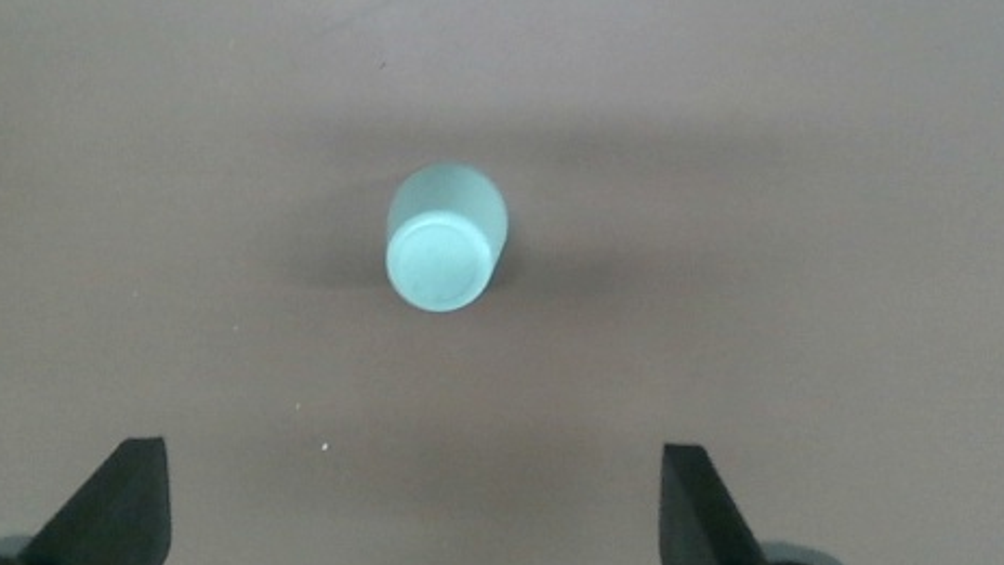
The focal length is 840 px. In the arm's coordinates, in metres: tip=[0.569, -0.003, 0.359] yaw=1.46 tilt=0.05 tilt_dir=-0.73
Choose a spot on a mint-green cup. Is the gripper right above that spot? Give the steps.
Mint-green cup: at (446, 215)
Spot straight below the gripper: (473, 164)
Error right in the picture ≈ -0.011 m
Error up in the picture ≈ -0.014 m
Picture right, in the arm's axes = (cos(yaw), sin(yaw)) = (cos(1.46), sin(1.46)) = (0.111, 0.994)
Picture up, in the arm's axes = (-sin(yaw), cos(yaw)) = (-0.994, 0.111)
Move = error right * picture right + error up * picture up = -0.011 * (0.111, 0.994) + (-0.014) * (-0.994, 0.111) = (0.013, -0.012) m
Target = tip + move = (0.569, -0.003) + (0.013, -0.012) = (0.582, -0.015) m
Distance to move = sqrt(0.013^2 + (-0.012)^2) = 0.018 m
Lined up (within 0.02 m)? 0.018 < 0.02, so yes
